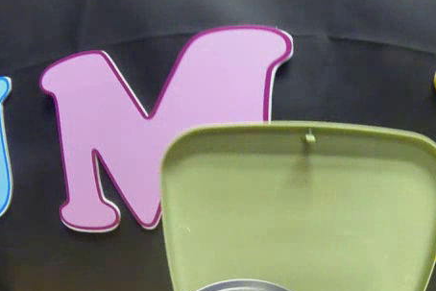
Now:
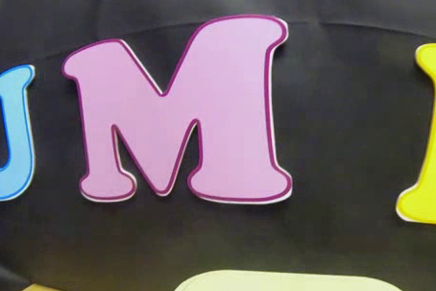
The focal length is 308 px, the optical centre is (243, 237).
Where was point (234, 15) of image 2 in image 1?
[232, 26]
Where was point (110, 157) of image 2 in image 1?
[91, 184]
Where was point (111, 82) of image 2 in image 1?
[92, 99]
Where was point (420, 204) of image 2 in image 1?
hidden
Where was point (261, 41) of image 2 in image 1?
[263, 57]
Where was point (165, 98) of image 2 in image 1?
[151, 121]
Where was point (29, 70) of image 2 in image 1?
[5, 83]
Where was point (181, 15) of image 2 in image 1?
[172, 24]
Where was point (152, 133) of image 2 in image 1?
[136, 159]
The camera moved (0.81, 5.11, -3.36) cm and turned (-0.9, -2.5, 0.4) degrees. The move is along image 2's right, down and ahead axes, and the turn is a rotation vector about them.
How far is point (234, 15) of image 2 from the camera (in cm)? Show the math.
Match in image 1: (232, 26)
Lens distortion: too large to triangulate
Depth by eye: about 29.8 cm
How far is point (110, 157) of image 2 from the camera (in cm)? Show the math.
Match in image 1: (91, 184)
Lens distortion: too large to triangulate
Depth by eye: about 43.4 cm
